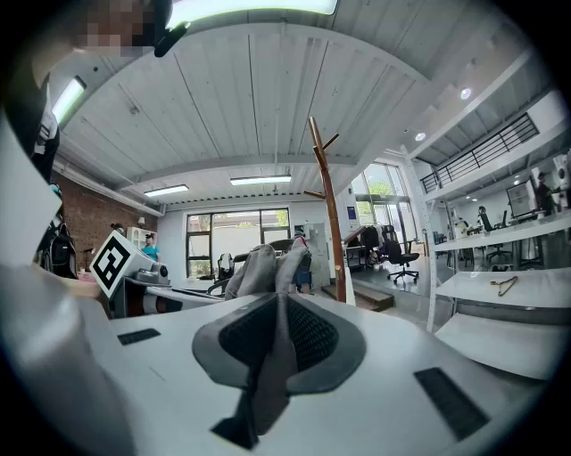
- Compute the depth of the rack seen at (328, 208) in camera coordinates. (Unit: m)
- 0.452 m
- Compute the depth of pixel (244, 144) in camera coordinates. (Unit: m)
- 2.007 m
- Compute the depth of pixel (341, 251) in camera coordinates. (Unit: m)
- 0.415 m
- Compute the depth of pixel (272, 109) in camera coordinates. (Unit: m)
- 1.409 m
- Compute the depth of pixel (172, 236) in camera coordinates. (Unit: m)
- 3.588 m
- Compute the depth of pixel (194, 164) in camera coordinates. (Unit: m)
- 2.164 m
